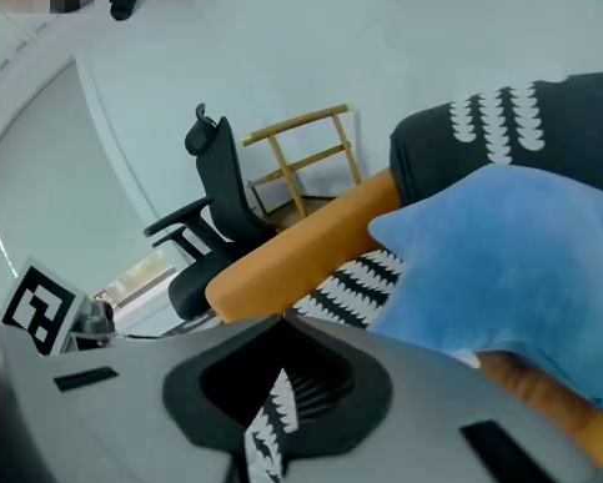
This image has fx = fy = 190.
Tell me the distance from the viewpoint to the point at (272, 75). In meters, please. Round it. Leave out the unit.
=> 0.75
Check: the point at (317, 53) nearer than 1 m to camera?
=> Yes.
I want to know how far the point at (272, 75) is from the point at (410, 84). In meters, please. Round it. Leave out the unit.
=> 0.72
Now find how far the point at (115, 200) is from the point at (330, 126). In meters, please. Round it. Leave out the unit.
=> 1.45
